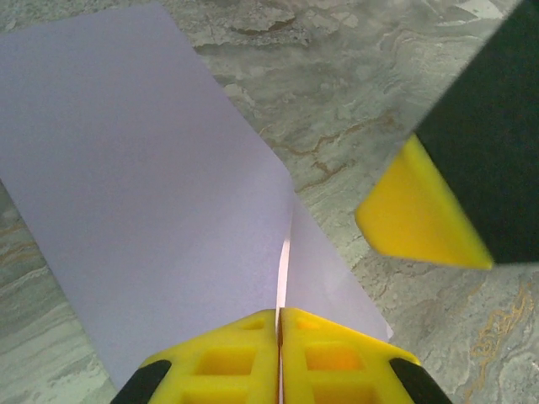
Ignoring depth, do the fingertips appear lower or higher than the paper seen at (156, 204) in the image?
lower
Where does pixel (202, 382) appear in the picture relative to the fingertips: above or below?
below
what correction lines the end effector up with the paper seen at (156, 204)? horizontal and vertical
left by 0.051 metres; up by 0.012 metres
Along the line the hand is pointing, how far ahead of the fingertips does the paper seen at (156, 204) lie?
~0.054 metres
